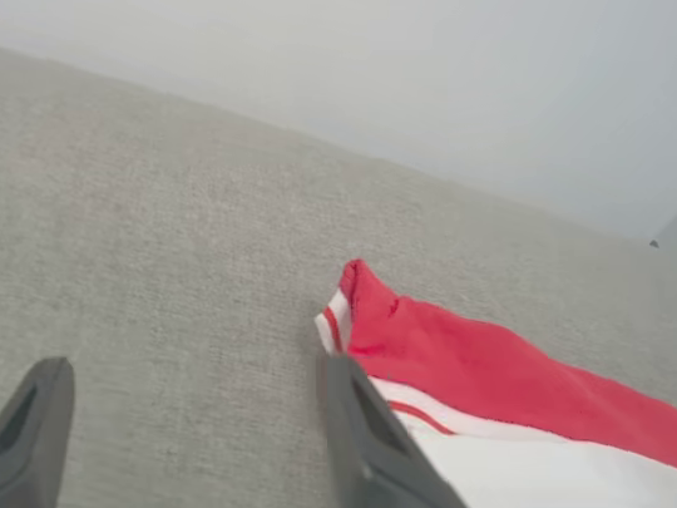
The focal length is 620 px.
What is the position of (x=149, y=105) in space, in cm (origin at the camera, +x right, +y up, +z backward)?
(-12.3, 9.8, -39.2)

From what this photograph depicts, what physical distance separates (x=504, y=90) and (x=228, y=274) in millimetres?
502

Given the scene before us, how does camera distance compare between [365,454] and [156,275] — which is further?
[156,275]

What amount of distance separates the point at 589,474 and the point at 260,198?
8.00 inches

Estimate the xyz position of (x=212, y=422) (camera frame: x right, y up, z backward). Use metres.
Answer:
(-0.045, -0.060, -0.213)

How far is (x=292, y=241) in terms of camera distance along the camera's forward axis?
315 mm

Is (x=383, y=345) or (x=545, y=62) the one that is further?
(x=545, y=62)

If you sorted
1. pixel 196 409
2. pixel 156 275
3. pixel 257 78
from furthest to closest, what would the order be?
pixel 257 78 → pixel 156 275 → pixel 196 409

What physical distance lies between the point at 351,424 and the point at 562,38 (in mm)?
660

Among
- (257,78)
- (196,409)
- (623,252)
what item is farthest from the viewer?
(257,78)

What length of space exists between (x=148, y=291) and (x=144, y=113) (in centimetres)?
17.6

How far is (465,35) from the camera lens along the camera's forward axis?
2.142 ft

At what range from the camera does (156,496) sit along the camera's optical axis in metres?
0.185

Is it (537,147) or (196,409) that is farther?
(537,147)

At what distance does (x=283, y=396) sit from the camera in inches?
9.21

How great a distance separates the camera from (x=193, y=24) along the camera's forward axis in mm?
611

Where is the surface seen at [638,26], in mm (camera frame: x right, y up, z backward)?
(285, 220, -669)

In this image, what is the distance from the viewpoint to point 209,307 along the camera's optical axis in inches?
10.03

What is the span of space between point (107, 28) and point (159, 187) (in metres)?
0.381

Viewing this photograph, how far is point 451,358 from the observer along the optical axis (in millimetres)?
253

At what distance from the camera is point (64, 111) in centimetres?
34.7

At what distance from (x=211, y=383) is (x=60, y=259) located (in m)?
0.086

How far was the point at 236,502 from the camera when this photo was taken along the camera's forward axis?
0.641 ft
